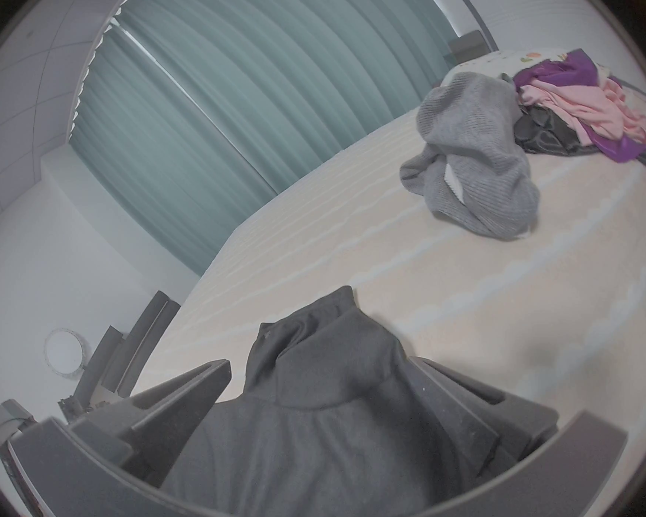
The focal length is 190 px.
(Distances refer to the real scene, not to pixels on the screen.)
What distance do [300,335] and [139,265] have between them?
7.965 feet

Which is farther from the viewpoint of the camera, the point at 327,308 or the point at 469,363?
the point at 327,308

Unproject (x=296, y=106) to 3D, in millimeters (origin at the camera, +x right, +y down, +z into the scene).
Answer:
(-159, -985, 1051)

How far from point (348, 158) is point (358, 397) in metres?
0.782

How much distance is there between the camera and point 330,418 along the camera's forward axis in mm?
118

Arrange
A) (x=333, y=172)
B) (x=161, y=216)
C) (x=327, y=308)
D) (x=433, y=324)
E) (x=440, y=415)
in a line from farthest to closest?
(x=161, y=216) → (x=333, y=172) → (x=327, y=308) → (x=433, y=324) → (x=440, y=415)

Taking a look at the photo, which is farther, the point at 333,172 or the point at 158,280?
the point at 158,280

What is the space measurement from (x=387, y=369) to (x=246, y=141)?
5.067 feet

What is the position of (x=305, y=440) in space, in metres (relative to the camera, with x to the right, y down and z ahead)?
(-0.012, 0.141, 0.112)

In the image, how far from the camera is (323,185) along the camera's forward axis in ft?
2.035

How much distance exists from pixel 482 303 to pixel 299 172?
1.407m

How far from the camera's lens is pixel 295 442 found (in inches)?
4.51

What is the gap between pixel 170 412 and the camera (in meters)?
0.040

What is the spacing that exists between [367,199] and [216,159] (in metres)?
1.475

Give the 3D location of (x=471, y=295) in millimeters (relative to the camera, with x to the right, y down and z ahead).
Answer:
(117, 28, 128)

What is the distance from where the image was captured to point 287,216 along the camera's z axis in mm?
610

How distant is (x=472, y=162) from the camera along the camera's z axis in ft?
0.463

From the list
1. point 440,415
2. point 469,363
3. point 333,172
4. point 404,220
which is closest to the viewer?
point 440,415

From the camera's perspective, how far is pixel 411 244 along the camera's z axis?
0.207 meters

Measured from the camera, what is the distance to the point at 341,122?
3.614 feet

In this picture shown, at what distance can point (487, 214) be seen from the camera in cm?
13.2

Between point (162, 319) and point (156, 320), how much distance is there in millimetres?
67
